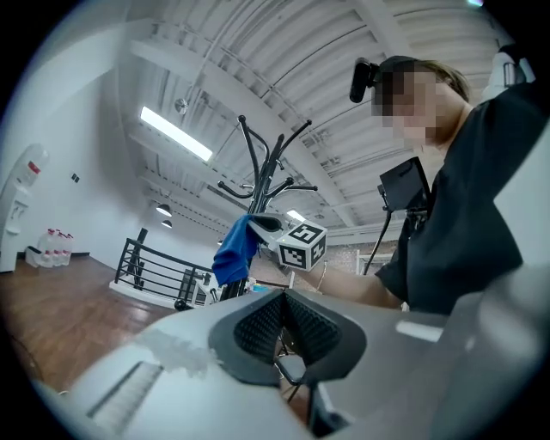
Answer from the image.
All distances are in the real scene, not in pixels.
Q: Measure pixel (181, 256) to pixel (351, 271), straight line. Tell me briefly.
A: Approximately 7.32 m.
Q: need distance pixel (361, 119) to pixel (362, 179)
Tell me briefly.
A: ~1.07 m
Q: Please give distance of pixel (190, 232) from pixel (312, 212). Tell me briefly.
A: Estimated: 6.21 m.
Q: closer one? pixel (312, 212) / pixel (181, 256)
Answer in a sentence.
A: I'd say pixel (312, 212).
Q: In this photo, does pixel (361, 119) lie less than 0.75 m from the point the shot was taken from? Return a boolean.
A: false
Q: quick q: pixel (369, 164) farther from cam than pixel (351, 271)? Return a boolean.
A: false
